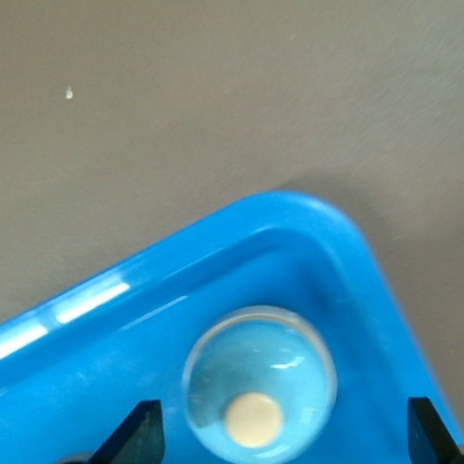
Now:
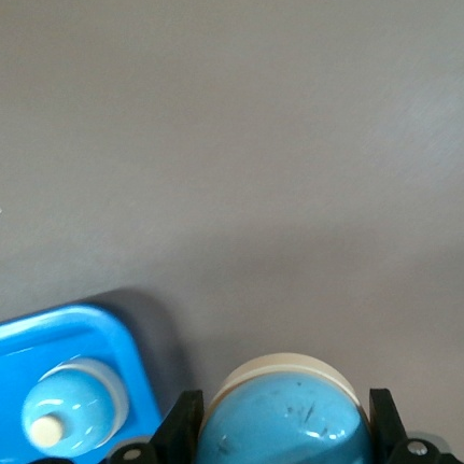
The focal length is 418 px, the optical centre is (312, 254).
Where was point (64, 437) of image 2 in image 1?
[285, 421]
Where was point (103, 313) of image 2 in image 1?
[312, 199]
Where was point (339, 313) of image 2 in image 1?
out of view
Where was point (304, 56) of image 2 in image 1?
out of view
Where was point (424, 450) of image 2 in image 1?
on the gripper
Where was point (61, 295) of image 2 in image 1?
[199, 214]
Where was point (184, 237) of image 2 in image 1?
[382, 82]
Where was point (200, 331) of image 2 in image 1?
[424, 224]
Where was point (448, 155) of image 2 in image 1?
out of view
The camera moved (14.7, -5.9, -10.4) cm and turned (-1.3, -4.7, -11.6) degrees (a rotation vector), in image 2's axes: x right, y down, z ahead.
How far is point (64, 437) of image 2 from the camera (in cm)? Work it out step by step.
Same point in image 1: (285, 421)
Lens distortion: small
With the camera's turn undone = (285, 421) rotated by (1.3, 4.7, 11.6) degrees = (288, 404)
Disparity in x = 288 - 64 = 224 px
Pixels from centre = 288 - 312 = -24 px
Depth = (focal length * move right - pixels from centre * move ahead) / disparity = (418 * 14.7 - (-24) * (-10.4)) / 224 = (6144.6 - 249.6) / 224 = 5895 / 224 = 26.3 cm
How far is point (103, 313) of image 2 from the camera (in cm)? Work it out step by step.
Same point in image 1: (312, 199)
Lens distortion: small
With the camera's turn undone = (312, 199) rotated by (1.3, 4.7, 11.6) degrees = (358, 194)
Disparity in x = 358 - 103 = 255 px
Pixels from centre = 358 - 312 = 46 px
Depth = (focal length * move right - pixels from centre * move ahead) / disparity = (418 * 14.7 - 46 * (-10.4)) / 255 = (6144.6 - (-478.4)) / 255 = 6623 / 255 = 26.0 cm
